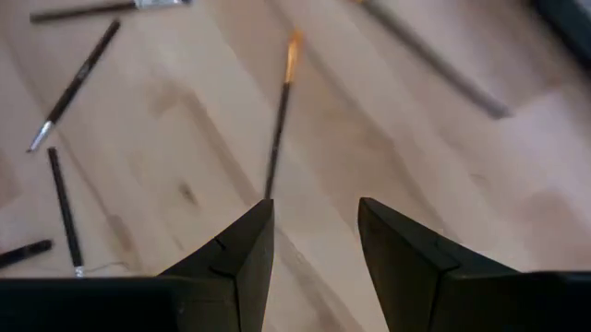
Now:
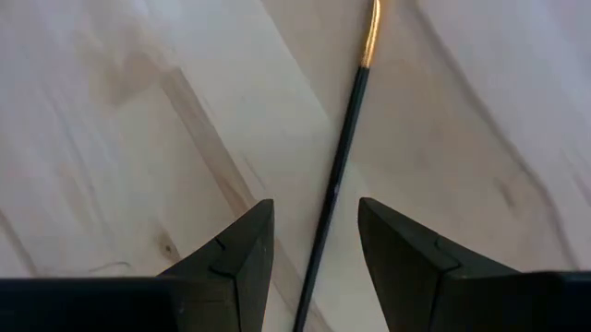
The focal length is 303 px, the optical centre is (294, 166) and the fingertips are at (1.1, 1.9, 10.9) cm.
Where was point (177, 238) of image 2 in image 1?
[192, 186]
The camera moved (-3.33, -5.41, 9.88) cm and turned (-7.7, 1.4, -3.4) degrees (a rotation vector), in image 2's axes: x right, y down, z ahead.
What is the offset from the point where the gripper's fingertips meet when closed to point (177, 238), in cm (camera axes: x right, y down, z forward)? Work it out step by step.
Match in image 1: (192, 186)
Lens distortion: small
Corrected for the turn = (192, 186) rotated by (7.7, -1.4, 3.4) degrees = (184, 139)
Shift in y = 139 − 238 = -99 px
Pixels from centre = 139 − 166 = -27 px
Depth = (focal length × move down − pixels from centre × move ahead) ÷ shift = (303 × (-5.41) − (-27) × 9.88) ÷ (-99) = (-1639.23 − (-266.76)) ÷ (-99) = -1372.47 ÷ (-99) = 13.9 cm
Right of the camera = (x − centre x) × depth ÷ focal length = (177 − 294) × 13.9 ÷ 303 = -5.4 cm
Down from the camera = (y − centre y) × depth ÷ focal length = (238 − 166) × 13.9 ÷ 303 = 3.3 cm
Offset = (right, down, depth) − fingertips = (-5.4, 3.3, 13.9) − (1.1, 1.9, 10.9) = (-6.5, 1.4, 3.0) cm
Between the fingers? no
